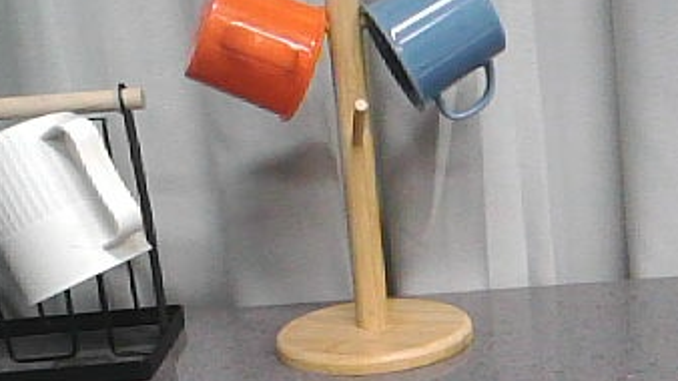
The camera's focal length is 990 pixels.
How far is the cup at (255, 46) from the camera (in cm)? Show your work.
Physical size ≈ 7.2 cm
Endpoints: (199, 27), (314, 67)
Apparent size = sqrt((314 - 199)^2 + (67 - 27)^2) = 122 px
Depth = focal length * physical size / apparent size = 990 * 7.2 / 122 = 58.4 cm
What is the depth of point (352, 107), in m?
0.600
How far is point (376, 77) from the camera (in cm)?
72.9
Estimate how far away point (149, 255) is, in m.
0.743
